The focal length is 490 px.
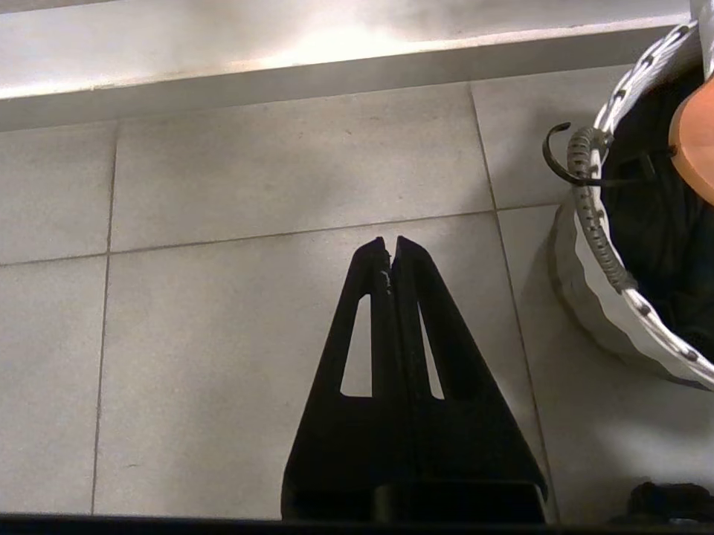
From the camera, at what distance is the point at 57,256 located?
29.72 inches

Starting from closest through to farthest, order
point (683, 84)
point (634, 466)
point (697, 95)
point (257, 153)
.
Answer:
1. point (697, 95)
2. point (683, 84)
3. point (634, 466)
4. point (257, 153)

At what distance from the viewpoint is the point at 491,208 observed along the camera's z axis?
753 millimetres

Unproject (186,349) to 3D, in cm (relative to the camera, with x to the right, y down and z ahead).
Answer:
(-24.8, 11.9, 70.5)

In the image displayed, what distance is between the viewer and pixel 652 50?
42.9cm

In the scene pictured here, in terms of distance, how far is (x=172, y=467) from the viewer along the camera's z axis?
0.659 metres

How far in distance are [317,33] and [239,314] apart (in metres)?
0.427

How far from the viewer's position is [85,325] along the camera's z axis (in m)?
0.721

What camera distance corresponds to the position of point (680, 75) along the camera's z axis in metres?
0.470

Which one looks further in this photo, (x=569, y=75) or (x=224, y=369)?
(x=569, y=75)

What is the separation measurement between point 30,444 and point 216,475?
0.272 m

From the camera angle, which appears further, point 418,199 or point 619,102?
point 418,199

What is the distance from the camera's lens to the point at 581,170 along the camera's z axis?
40.2 centimetres

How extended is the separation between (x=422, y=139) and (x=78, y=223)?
1.866 feet

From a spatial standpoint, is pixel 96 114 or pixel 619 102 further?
pixel 96 114

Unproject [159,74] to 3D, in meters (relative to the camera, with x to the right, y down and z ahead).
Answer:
(-0.306, -0.300, 0.752)

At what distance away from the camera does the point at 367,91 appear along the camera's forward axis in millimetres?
824

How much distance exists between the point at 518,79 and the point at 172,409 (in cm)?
75.2

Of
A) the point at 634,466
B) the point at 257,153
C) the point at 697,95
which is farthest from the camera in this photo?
the point at 257,153

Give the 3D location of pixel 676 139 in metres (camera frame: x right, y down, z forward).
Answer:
(0.230, -0.092, 0.354)

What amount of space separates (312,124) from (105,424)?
1.822 ft

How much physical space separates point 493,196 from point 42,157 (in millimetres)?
746

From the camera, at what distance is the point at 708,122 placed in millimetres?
358
